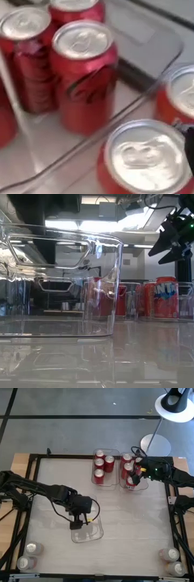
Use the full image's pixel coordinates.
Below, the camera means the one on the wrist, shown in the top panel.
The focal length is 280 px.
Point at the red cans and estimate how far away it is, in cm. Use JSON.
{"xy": [82, 72], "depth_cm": 24.6}
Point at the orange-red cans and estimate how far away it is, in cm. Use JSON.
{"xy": [147, 161], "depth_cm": 18.1}
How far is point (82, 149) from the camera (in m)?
0.325
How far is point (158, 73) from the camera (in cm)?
36.8
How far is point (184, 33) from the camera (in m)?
1.770
